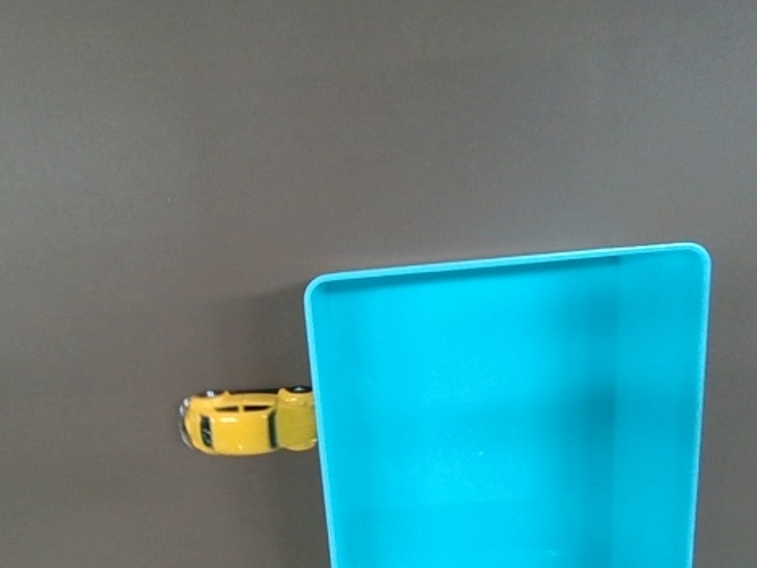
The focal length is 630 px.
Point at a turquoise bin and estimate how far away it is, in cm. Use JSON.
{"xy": [511, 444], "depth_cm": 50.0}
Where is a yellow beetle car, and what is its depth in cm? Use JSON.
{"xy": [249, 423], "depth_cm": 46.7}
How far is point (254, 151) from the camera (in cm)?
45.4
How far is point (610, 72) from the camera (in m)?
0.435
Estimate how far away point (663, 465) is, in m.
0.421
